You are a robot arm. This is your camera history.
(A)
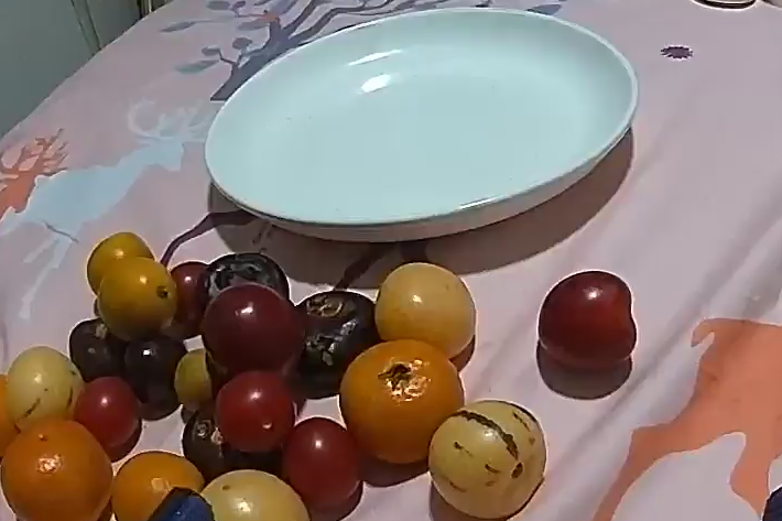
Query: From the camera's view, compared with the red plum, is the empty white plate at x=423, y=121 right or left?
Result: Left
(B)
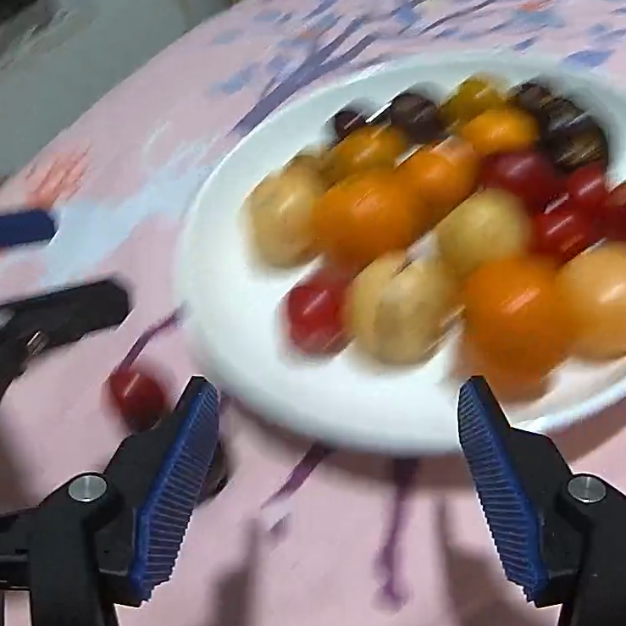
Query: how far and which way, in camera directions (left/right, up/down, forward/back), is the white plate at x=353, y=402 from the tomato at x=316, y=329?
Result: Right by 1.4 cm, then down by 2.7 cm, then back by 0.8 cm
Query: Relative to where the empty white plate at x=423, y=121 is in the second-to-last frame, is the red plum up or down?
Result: Down
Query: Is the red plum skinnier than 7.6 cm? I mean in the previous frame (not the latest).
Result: Yep
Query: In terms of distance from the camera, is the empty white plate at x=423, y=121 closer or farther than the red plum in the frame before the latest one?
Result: Farther
